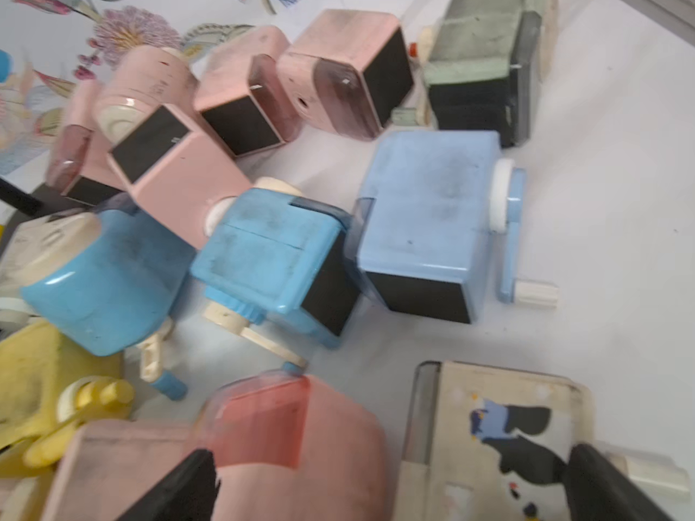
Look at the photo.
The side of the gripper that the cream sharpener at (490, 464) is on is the right.
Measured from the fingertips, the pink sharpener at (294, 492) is 4cm away.
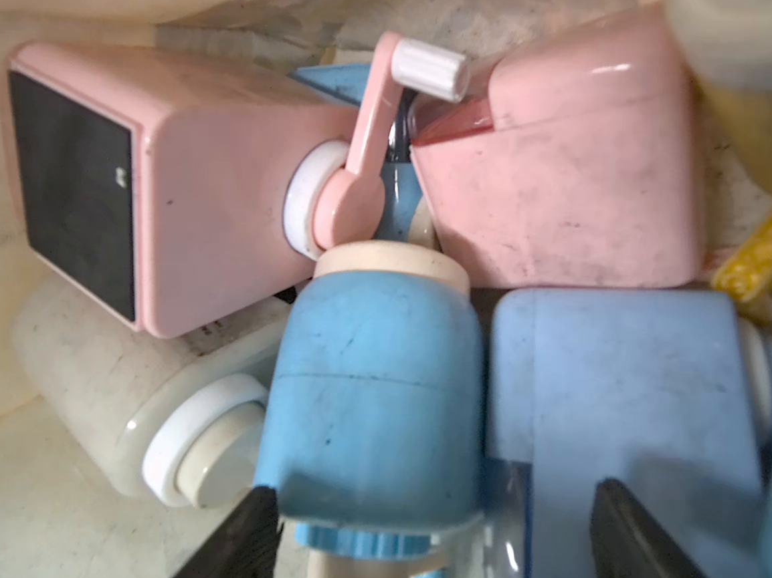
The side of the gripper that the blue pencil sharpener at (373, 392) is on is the left.
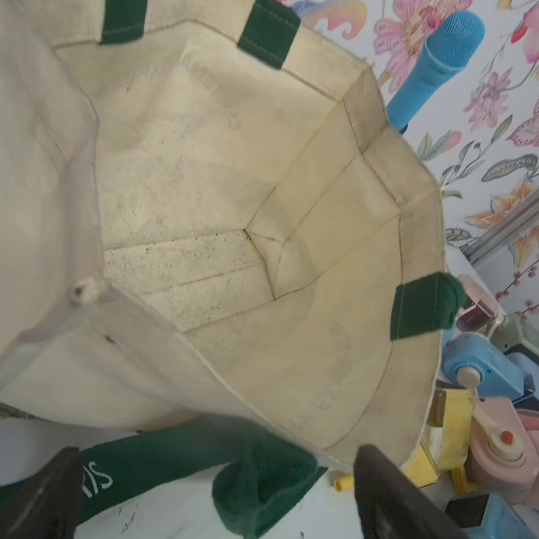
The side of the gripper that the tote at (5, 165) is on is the left.
